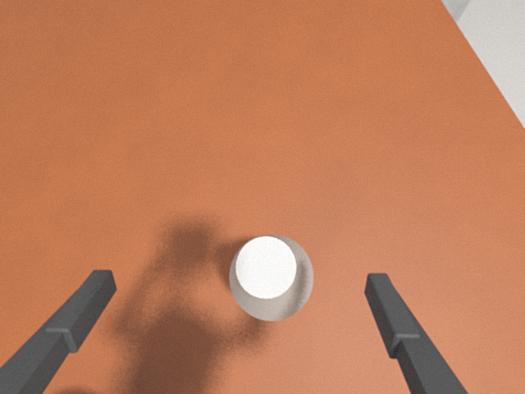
Input: How far does the TCP still need to travel forward to reach the level of the bottle (cm)? Format: JSON
Output: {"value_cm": 3.7}
Input: How far laterally do the gripper fingers have to travel to be aligned with the bottle (cm)? Format: JSON Use signs: + is right.
Output: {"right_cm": 1.1}
Input: The gripper must shift which way to line up with the spot at [275, 175], left or right? Format: JSON
Output: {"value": "right"}
Input: Determine which is closer to the fingertips between the spot at [257, 245] and the spot at [262, 114]. Format: JSON
Output: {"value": "spot at [257, 245]"}
Input: What's the approach-axis offset to the spot at [275, 175] from the fingertips (cm)? Format: JSON
Output: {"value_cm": 23.5}
